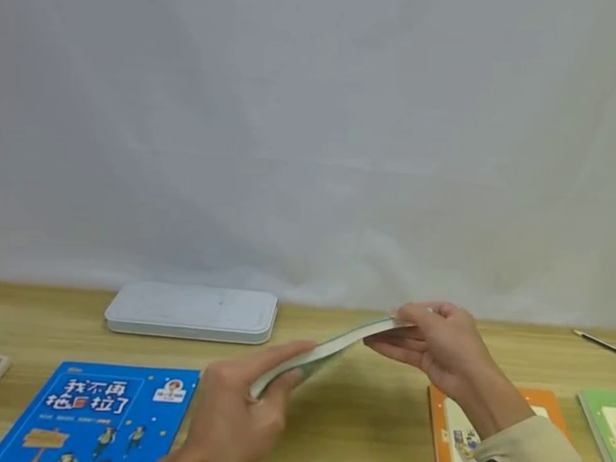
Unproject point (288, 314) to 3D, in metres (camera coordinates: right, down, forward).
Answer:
(-0.026, 0.130, 0.712)

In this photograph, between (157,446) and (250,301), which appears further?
(250,301)

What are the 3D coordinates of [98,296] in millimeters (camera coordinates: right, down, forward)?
(-275, 99, 717)

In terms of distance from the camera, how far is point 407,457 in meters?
0.512

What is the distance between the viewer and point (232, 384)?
36.4 centimetres

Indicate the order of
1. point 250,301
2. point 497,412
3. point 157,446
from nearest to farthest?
point 497,412 → point 157,446 → point 250,301

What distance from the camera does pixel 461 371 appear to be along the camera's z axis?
0.416m

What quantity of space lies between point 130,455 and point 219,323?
19.9cm

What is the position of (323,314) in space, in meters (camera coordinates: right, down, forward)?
(0.023, 0.132, 0.721)

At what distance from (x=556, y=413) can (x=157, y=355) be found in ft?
1.562

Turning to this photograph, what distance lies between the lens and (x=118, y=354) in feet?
2.038

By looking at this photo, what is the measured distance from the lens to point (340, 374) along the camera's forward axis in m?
0.618

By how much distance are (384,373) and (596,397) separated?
0.864 feet

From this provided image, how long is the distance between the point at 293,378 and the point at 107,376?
28.1cm

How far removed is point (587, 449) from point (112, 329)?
58.5 centimetres

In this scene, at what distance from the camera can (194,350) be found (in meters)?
0.627

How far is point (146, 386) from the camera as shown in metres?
0.576

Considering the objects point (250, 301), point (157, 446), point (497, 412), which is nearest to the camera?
point (497, 412)

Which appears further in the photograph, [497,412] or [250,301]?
[250,301]

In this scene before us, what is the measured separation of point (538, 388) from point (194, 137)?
54.4 cm

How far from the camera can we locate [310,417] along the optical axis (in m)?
0.557

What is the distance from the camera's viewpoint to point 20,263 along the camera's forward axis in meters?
0.739
